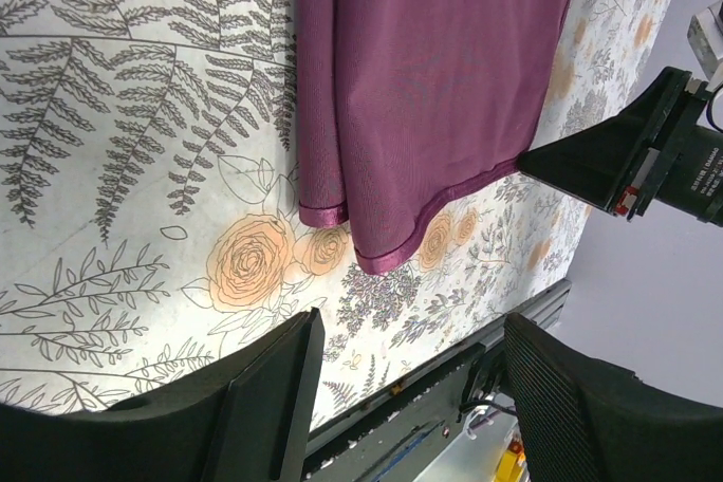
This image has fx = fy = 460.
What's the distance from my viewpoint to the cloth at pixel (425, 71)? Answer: Around 216 mm.
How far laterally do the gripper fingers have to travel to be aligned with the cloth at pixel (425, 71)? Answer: Right: 6 mm.
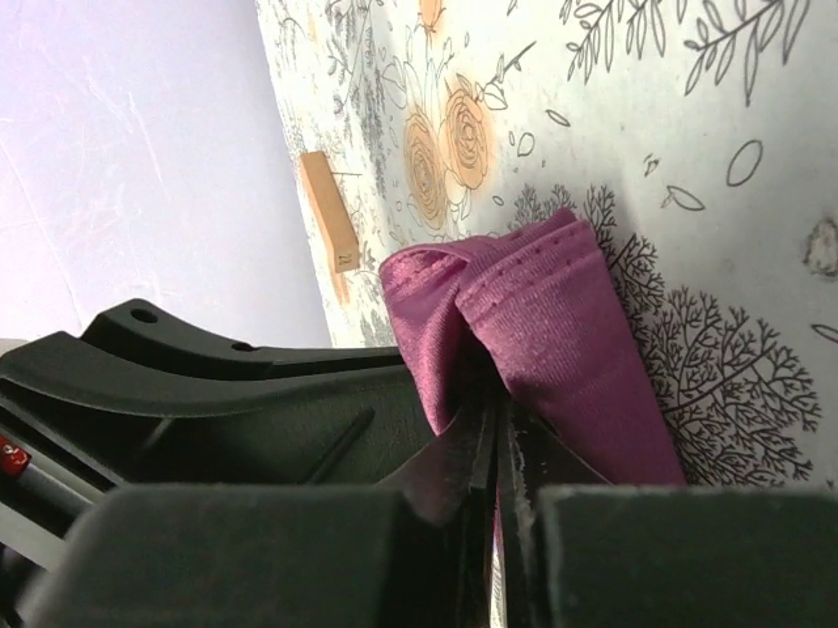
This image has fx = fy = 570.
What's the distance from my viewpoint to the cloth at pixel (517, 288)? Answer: Around 104 mm.
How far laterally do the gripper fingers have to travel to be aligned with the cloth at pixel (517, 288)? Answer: Right: 4 mm.
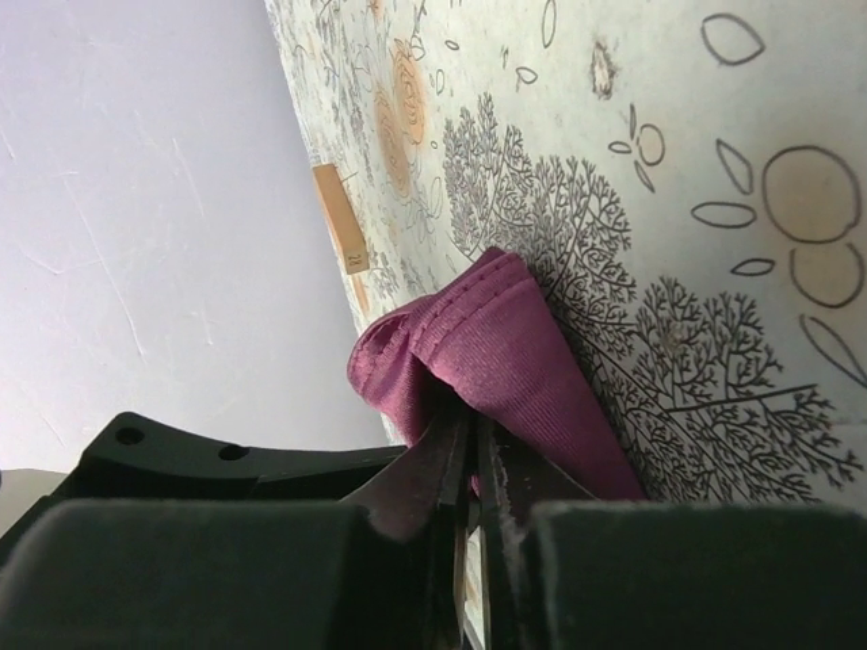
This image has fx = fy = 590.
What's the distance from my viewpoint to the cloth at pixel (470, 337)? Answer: Around 113 mm.
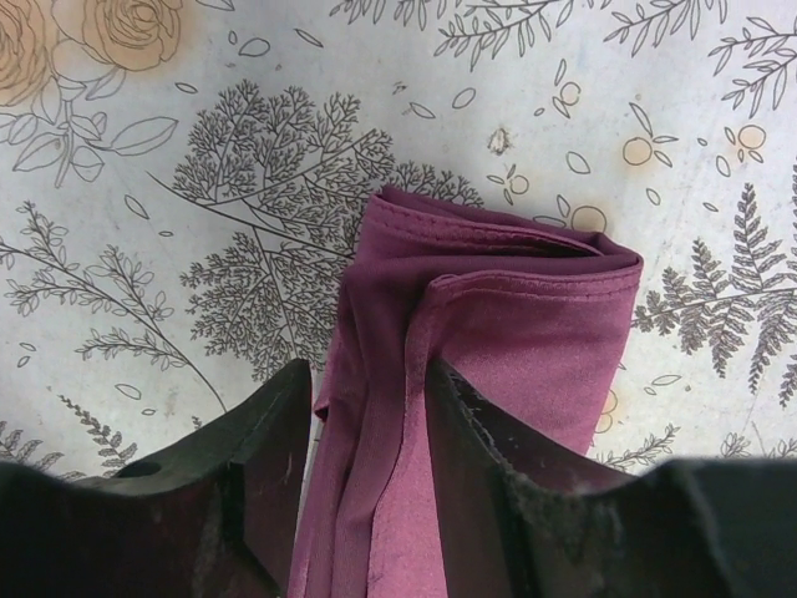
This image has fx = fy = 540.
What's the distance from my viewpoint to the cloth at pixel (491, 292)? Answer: Around 147 mm.
